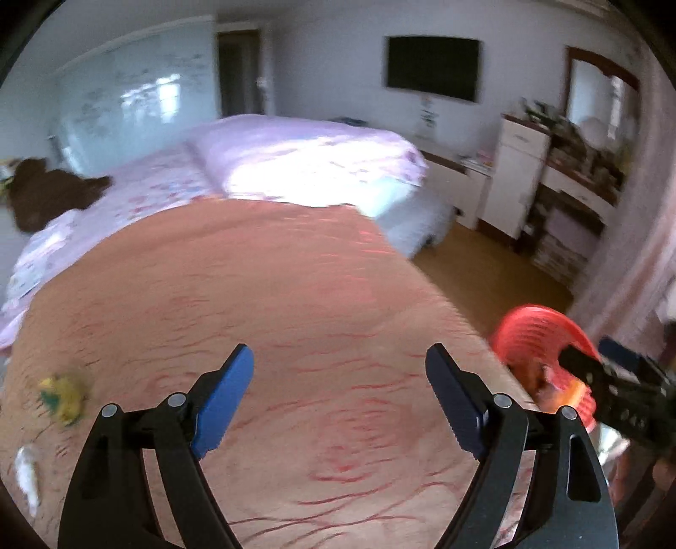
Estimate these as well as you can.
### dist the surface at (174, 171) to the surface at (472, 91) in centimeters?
198.5 cm

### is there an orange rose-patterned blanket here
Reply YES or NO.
YES

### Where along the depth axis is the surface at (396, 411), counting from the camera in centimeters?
16.9 cm

